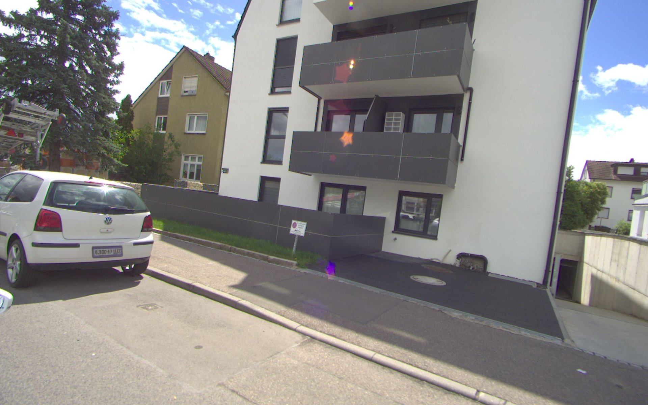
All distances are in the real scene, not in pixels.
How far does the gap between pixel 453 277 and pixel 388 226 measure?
11.1 ft

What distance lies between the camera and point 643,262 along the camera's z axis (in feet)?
38.1

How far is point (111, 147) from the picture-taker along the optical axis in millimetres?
17595

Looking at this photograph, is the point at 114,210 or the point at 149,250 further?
the point at 149,250

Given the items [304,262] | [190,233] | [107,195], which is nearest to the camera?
[107,195]

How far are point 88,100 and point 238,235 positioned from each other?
12.8 meters

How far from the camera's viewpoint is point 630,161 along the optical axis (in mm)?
45760

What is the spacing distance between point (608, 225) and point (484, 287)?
47763 mm

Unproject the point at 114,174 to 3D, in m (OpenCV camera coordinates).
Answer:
(-13.65, -2.27, 21.53)

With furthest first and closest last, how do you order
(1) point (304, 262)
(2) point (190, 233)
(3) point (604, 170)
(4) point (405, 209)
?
1. (3) point (604, 170)
2. (4) point (405, 209)
3. (2) point (190, 233)
4. (1) point (304, 262)

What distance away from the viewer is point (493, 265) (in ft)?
31.4

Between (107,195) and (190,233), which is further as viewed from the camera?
(190,233)

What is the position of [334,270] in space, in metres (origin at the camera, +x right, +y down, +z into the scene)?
(0.20, 1.20, 7.11)

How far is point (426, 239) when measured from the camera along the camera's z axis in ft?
34.6

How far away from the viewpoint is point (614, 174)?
43.0m

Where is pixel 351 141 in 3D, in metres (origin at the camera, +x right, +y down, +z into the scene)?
(0.78, -2.07, 10.22)

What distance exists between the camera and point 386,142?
970cm

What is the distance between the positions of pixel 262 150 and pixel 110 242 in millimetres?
10002

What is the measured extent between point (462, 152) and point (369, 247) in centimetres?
396

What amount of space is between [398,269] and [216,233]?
5355 mm

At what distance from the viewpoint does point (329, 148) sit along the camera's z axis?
419 inches

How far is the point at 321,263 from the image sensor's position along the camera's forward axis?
7.62m

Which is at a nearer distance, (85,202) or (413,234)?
(85,202)
